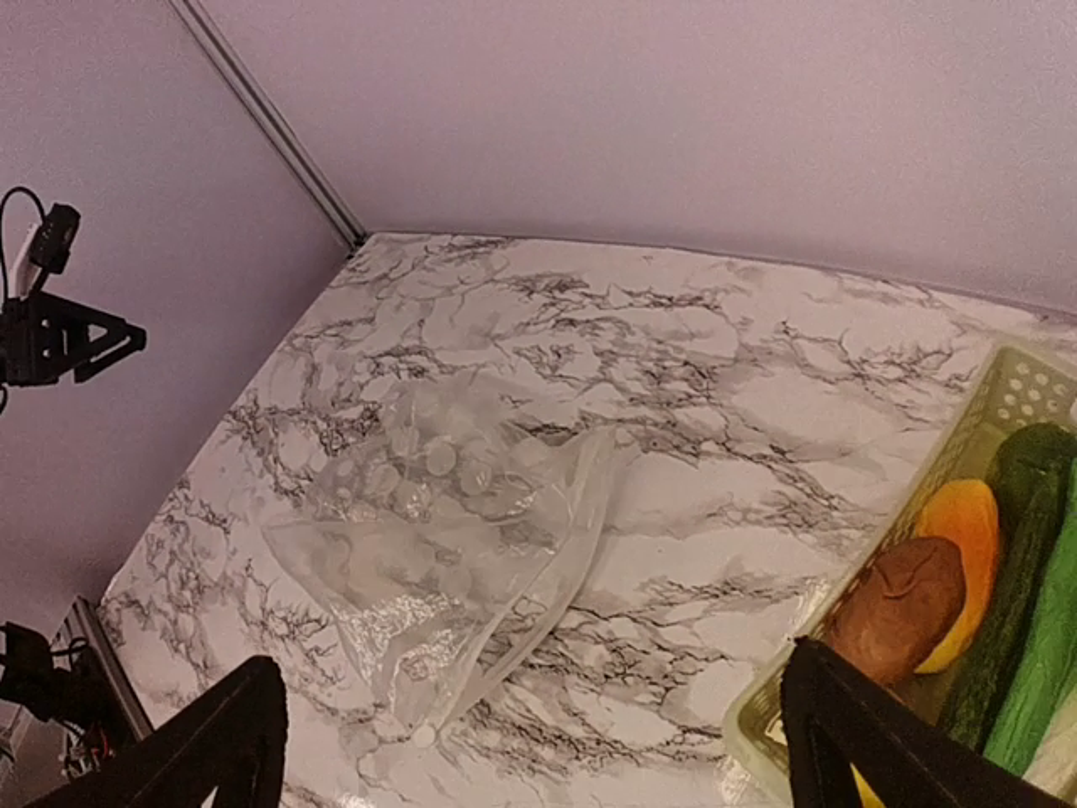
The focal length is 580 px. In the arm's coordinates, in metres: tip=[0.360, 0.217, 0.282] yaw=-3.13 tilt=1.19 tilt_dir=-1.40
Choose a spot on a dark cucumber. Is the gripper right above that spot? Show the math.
Dark cucumber: at (988, 665)
Where the gripper would land: (705, 764)
Gap right in the picture ≈ 0.157 m
Gap up in the picture ≈ 0.007 m
Picture right, in the arm's axes = (cos(yaw), sin(yaw)) = (cos(-3.13), sin(-3.13)) = (-1.000, -0.012)
Picture up, in the arm's axes = (-sin(yaw), cos(yaw)) = (0.012, -1.000)
Move = gap right × picture right + gap up × picture up = 0.157 × (-1.000, -0.012) + 0.007 × (0.012, -1.000) = (-0.157, -0.009) m
Target = tip + move = (0.360, 0.217) + (-0.157, -0.009) = (0.203, 0.208) m
Distance to move = √((-0.157)² + (-0.009)²) = 0.157 m
Lined up (within 0.02 m)? 0.157 ≥ 0.02, so no
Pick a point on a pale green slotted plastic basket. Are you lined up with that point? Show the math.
Pale green slotted plastic basket: at (1027, 386)
Where the gripper would land: (705, 764)
Gap right in the picture ≈ 0.257 m
Gap up in the picture ≈ 0.159 m
Picture right, in the arm's axes = (cos(yaw), sin(yaw)) = (cos(-3.13), sin(-3.13)) = (-1.000, -0.012)
Picture up, in the arm's axes = (-sin(yaw), cos(yaw)) = (0.012, -1.000)
Move = gap right × picture right + gap up × picture up = 0.257 × (-1.000, -0.012) + 0.159 × (0.012, -1.000) = (-0.255, -0.162) m
Target = tip + move = (0.360, 0.217) + (-0.255, -0.162) = (0.105, 0.055) m
Distance to move = √((-0.255)² + (-0.162)²) = 0.302 m
Lined up (within 0.02 m)? 0.302 ≥ 0.02, so no
